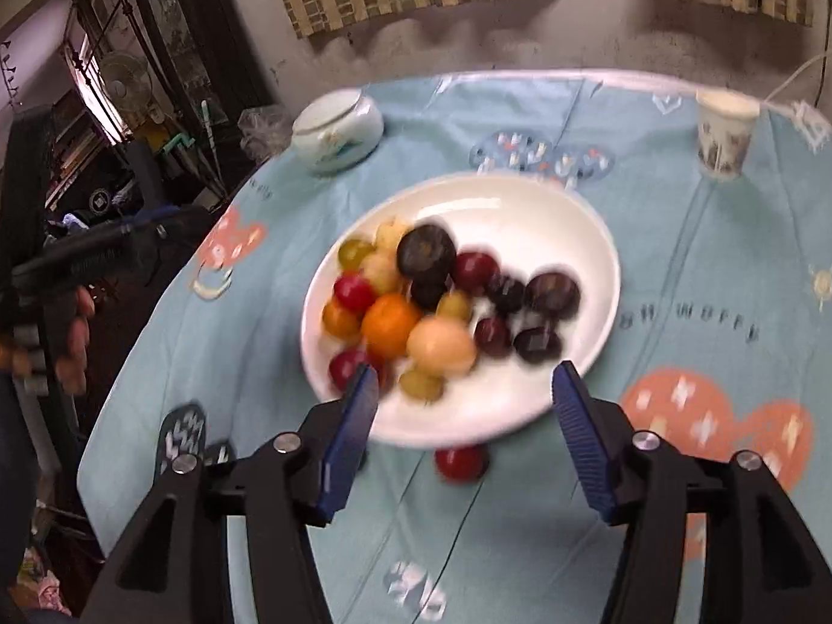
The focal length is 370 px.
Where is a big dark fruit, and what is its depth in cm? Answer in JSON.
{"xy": [424, 251], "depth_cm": 26.2}
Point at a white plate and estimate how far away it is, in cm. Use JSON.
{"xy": [503, 189], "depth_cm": 33.9}
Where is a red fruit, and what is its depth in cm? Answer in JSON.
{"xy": [460, 462], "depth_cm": 20.1}
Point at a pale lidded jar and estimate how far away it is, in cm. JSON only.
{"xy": [336, 128], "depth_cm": 43.5}
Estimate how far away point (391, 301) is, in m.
0.26
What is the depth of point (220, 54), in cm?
105.3
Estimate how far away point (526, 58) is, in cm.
93.6
